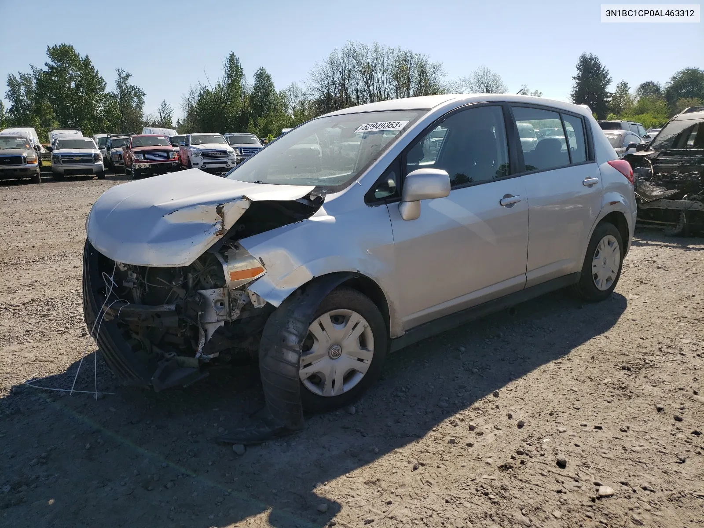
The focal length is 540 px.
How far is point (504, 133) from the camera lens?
421 cm

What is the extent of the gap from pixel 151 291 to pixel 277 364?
38.5 inches

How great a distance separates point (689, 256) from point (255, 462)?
6.74m

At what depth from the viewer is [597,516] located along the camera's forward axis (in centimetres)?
238

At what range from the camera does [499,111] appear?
13.9 ft

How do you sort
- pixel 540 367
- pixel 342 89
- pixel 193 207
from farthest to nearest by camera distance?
pixel 342 89 → pixel 540 367 → pixel 193 207

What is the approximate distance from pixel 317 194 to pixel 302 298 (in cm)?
63

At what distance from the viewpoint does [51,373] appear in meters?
3.92

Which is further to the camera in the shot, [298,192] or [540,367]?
[540,367]

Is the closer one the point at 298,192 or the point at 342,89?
the point at 298,192

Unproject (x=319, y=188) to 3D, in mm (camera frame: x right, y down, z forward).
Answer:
(-205, -479, 3418)

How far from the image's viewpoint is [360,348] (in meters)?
3.30

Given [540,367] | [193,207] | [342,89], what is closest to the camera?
[193,207]

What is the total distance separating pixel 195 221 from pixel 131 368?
3.06ft

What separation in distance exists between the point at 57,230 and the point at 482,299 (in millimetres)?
8217

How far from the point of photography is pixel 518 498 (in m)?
2.52

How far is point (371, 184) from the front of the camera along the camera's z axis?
338cm

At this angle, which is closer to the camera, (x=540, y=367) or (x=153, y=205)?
(x=153, y=205)

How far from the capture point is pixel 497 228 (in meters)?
3.95

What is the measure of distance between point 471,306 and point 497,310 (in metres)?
0.36

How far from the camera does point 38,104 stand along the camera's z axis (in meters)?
56.5

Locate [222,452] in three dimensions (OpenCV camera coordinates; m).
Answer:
(-0.70, 1.03, 2.93)

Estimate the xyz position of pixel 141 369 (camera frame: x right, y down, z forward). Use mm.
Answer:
(-1197, 599, 3059)
